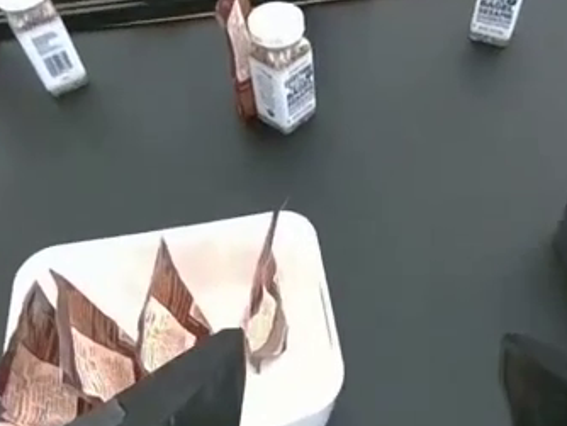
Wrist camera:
(1) If the image is covered over from the top downward, is the white-capped jar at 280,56 hidden before the packet at 39,401?
A: yes
B: no
Solution: A: yes
(2) Suppose the white cap at 277,19 got nudged directly toward the packet at 39,401. Would it move to the right or left in the image?
A: right
B: left
Solution: B: left
(3) Someone meant to say 'the right one' of the white-capped jar and the packet at 39,401, as the camera sees them, but said 'the left one' by mistake. Which did they intend, the white-capped jar or the packet at 39,401?
A: the white-capped jar
B: the packet
Solution: A: the white-capped jar
(4) Is the gripper's right side, from the camera's view, the side facing the white-capped jar?
A: no
B: yes
Solution: A: no
(5) Sweeping right in the camera image, does the gripper travel away from or toward the white cap at 277,19?
A: away from
B: toward
Solution: A: away from
(6) If the camera's far clipping plane were pulled steadily inward, which of the white-capped jar or the packet at 39,401 would get clipped first?
A: the packet
B: the white-capped jar
Solution: B: the white-capped jar
